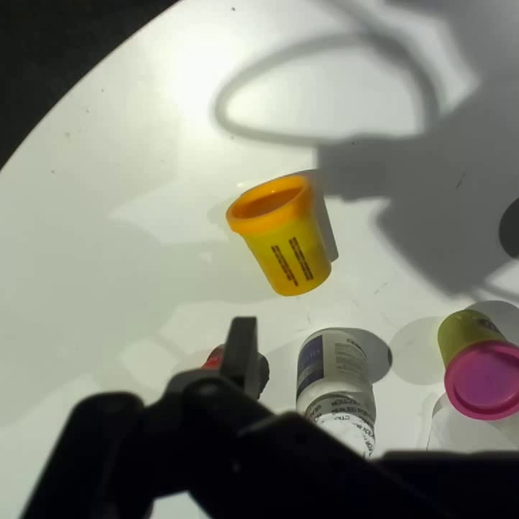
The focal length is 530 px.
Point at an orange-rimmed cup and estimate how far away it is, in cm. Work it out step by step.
Location: (287, 245)
Opposite edges: (266, 181), (299, 294)
Span in pixels = √((299 − 266)² + (294 − 181)²) = 118 px
Real span ≈ 6.9 cm
Distance = focal length × real span ÷ span in pixels = 530 × 6.9 ÷ 118 = 31.0 cm
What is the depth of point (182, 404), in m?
0.11
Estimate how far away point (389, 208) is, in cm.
32.1
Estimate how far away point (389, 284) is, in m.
0.34
